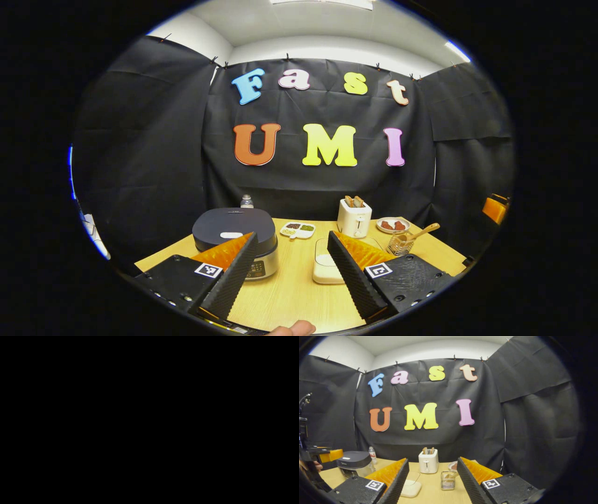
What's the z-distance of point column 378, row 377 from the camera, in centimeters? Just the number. 105.0
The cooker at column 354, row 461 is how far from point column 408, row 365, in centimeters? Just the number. 141.7
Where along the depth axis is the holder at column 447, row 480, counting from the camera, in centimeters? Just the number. 41.1
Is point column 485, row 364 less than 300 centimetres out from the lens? yes
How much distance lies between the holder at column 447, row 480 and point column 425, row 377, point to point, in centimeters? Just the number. 122.5
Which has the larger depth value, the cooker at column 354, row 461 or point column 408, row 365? point column 408, row 365
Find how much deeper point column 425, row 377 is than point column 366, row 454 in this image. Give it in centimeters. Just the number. 68.1
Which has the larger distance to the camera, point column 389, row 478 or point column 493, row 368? point column 493, row 368
